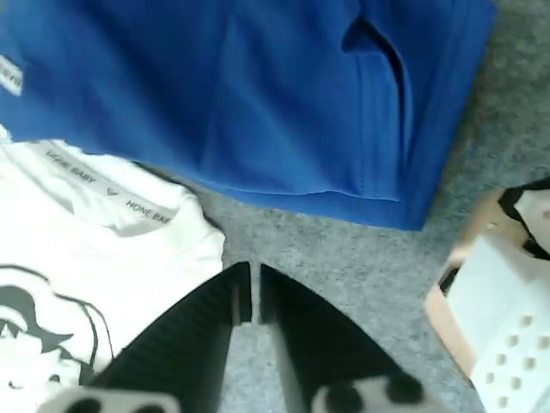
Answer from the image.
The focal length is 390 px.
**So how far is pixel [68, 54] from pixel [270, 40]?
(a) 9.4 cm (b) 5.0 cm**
(a) 9.4 cm

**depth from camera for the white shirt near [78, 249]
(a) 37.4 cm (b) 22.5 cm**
(b) 22.5 cm

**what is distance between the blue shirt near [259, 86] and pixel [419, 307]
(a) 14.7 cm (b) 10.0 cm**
(a) 14.7 cm

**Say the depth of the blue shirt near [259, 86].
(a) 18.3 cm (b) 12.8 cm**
(a) 18.3 cm

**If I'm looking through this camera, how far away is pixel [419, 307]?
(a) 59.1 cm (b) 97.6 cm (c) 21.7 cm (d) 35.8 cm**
(c) 21.7 cm

